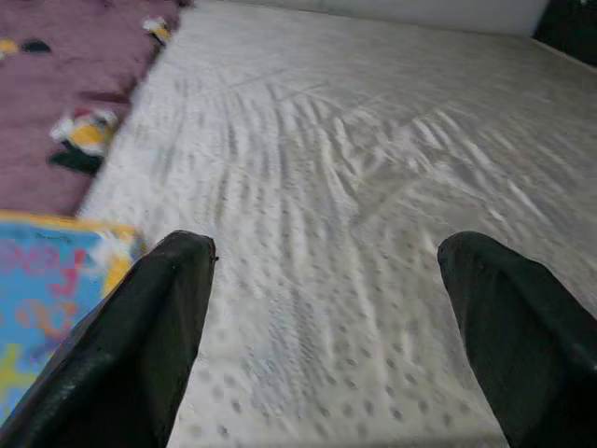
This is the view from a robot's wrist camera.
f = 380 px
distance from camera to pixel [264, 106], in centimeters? 64.0 cm.
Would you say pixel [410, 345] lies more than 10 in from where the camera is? Yes.
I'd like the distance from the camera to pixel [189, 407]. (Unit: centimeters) It's about 25.7 cm away.
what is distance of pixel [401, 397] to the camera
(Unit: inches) Its depth is about 11.1 in.
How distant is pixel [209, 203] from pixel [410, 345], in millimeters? I get 255 mm.
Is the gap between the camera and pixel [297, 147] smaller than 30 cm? No.
